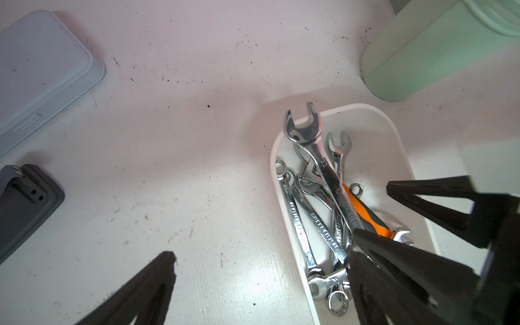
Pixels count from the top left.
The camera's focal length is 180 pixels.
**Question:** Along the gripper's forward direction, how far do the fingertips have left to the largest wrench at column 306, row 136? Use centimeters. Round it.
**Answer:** about 14 cm

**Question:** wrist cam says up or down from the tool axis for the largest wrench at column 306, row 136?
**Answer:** up

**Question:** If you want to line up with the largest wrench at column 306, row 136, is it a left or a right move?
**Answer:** right

